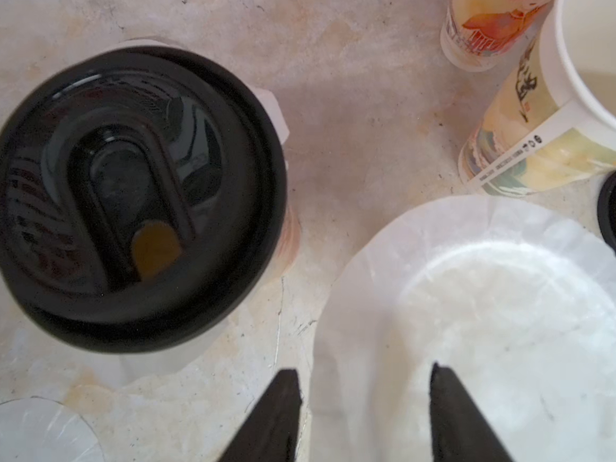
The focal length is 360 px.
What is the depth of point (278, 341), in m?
0.265
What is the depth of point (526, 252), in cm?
11.6
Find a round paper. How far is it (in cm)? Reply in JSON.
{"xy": [23, 457], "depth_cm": 24.0}
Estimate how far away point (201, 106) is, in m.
0.103
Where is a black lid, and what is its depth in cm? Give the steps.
Pixel: (139, 145)
Opposite edges: (74, 66), (200, 333)
Span in the image = √((200 − 74)² + (333 − 66)²) = 295 px
True span ≈ 8.0 cm
Depth = focal length × true span ÷ span in the image = 360 × 8.0 ÷ 295 = 9.8 cm
